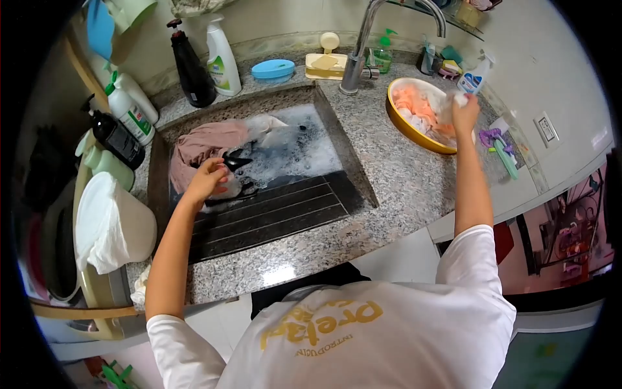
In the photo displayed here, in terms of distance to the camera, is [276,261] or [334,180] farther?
[334,180]

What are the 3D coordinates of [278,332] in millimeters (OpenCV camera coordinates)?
(-50, 178, 216)

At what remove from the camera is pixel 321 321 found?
23.5cm

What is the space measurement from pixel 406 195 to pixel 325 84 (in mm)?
367

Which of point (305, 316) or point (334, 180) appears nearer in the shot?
point (305, 316)

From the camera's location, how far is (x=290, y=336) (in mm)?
217

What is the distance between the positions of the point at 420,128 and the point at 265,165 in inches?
17.21

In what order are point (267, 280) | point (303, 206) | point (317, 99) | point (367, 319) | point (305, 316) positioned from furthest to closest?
point (317, 99) → point (303, 206) → point (267, 280) → point (305, 316) → point (367, 319)

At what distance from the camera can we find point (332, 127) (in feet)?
1.739

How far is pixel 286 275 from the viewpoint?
0.324 m

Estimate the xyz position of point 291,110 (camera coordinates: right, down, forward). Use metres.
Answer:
(-0.080, -0.275, 0.585)

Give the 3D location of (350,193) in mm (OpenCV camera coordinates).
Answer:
(77, -10, 454)

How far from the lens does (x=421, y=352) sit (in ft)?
0.424

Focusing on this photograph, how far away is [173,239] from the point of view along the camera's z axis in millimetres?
253

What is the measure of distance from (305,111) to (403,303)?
1.878ft

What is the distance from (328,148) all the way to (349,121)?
0.116 meters

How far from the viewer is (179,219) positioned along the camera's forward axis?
273 millimetres

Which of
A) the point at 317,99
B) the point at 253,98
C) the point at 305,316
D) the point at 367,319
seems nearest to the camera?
the point at 367,319

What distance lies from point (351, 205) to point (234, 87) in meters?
0.418

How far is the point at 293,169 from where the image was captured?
20.41 inches

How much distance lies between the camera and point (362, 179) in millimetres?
448

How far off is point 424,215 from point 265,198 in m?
0.369

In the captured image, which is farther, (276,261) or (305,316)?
(276,261)
